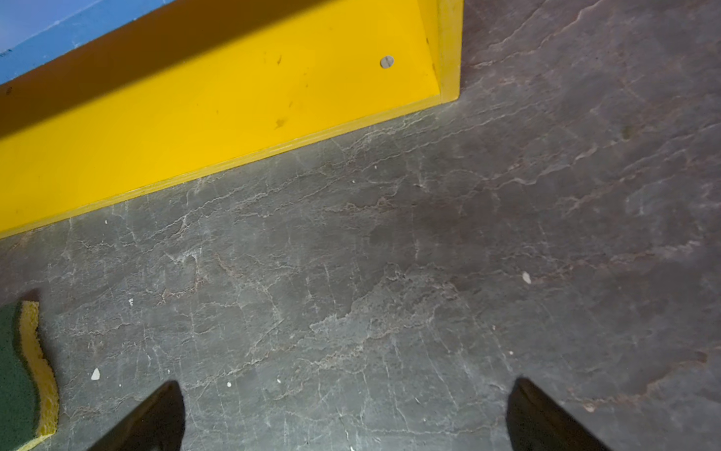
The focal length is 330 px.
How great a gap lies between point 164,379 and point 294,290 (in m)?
0.120

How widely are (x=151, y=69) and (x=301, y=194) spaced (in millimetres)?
196

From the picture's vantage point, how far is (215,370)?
9.20 inches

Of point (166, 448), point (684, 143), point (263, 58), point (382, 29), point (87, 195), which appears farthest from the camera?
point (87, 195)

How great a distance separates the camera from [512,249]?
203mm

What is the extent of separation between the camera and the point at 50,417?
0.828 feet

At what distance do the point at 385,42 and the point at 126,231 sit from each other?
263 millimetres

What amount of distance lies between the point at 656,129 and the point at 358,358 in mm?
213

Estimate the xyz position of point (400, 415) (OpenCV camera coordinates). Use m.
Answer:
(0.023, 0.103, 0.199)

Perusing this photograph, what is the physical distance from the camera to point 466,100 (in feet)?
0.750

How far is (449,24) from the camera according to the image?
0.167 metres

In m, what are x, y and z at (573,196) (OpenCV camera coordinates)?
(0.123, -0.016, 0.201)

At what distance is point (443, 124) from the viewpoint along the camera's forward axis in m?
0.229

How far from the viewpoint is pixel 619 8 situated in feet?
0.708

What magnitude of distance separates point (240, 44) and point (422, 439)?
0.992ft

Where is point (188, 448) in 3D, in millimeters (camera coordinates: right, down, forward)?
(-120, 143, 226)

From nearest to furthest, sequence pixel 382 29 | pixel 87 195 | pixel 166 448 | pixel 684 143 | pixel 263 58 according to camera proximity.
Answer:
pixel 166 448 < pixel 684 143 < pixel 382 29 < pixel 263 58 < pixel 87 195

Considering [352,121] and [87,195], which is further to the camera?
[87,195]

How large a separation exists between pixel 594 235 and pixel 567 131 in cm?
6.1

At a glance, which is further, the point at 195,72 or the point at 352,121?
the point at 195,72

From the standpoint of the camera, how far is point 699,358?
17.3 cm

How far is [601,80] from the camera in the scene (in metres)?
0.210
